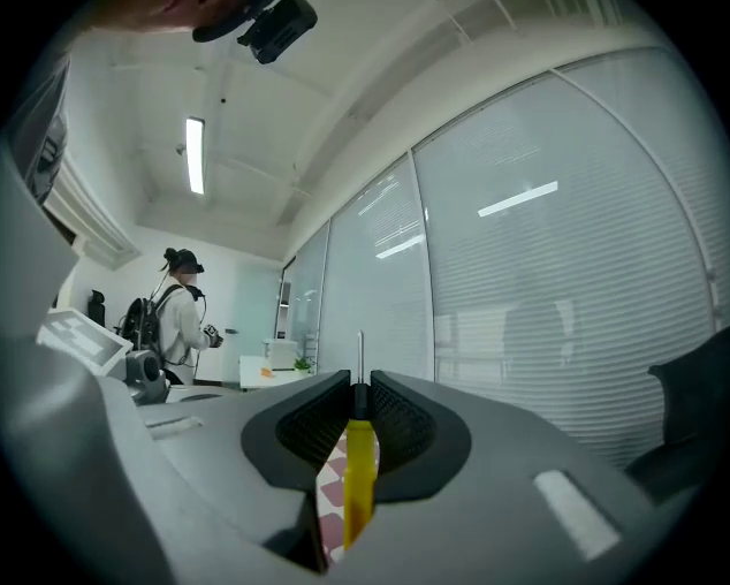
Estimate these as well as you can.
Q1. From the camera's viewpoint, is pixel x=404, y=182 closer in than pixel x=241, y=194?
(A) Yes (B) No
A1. A

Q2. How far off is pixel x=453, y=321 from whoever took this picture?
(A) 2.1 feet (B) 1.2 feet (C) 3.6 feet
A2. A

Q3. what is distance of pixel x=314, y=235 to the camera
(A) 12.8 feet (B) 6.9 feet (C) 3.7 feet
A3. B

